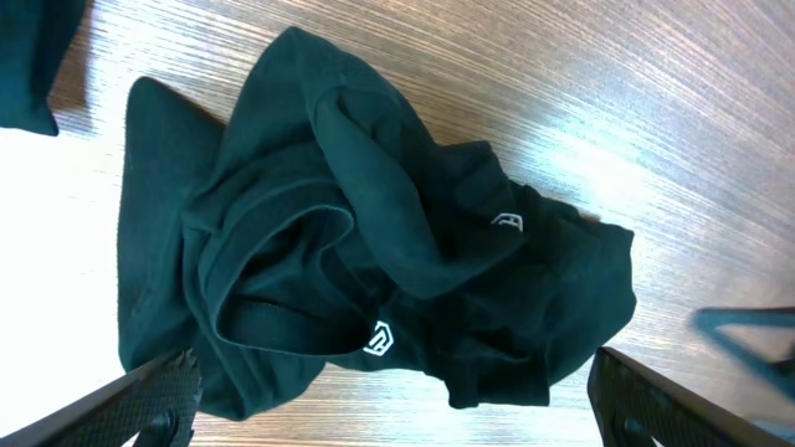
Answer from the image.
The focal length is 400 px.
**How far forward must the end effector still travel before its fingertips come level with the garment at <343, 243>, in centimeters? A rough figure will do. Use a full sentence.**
The axial distance from the jaws to the garment at <343, 243> is 11 cm.

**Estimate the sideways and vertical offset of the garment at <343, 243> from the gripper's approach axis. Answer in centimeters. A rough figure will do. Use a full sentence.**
Move the gripper 3 cm to the left and 3 cm down.

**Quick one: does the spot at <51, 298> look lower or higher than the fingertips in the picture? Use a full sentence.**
The spot at <51, 298> is higher in the picture.

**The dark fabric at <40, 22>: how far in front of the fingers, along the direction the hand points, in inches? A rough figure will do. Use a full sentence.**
To be level with the dark fabric at <40, 22>, the gripper must still advance 4 in.

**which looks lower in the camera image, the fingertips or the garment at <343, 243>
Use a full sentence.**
In the camera image, the fingertips appear lower than the garment at <343, 243>.

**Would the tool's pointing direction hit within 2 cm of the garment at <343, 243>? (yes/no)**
No

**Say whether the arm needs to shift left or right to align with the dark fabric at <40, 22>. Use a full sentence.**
The dark fabric at <40, 22> is positioned to the gripper's left.

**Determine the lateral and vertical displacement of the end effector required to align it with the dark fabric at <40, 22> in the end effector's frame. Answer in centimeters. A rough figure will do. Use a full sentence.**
It's 14 cm to the left and 7 cm up in the gripper's frame.

